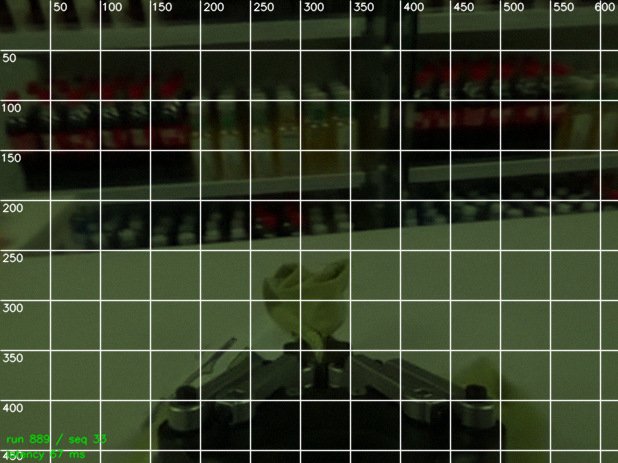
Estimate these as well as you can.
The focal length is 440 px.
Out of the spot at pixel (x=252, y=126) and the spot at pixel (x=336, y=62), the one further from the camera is the spot at pixel (x=336, y=62).
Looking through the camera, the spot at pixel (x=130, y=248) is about 1121 mm away.
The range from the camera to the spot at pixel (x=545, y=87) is 1125 mm.
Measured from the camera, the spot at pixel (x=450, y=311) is 463 mm away.
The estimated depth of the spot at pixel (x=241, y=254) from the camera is 588 mm.
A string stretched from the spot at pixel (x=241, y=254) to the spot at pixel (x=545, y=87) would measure 955 mm.
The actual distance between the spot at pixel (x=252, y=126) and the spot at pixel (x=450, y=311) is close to 753 mm.
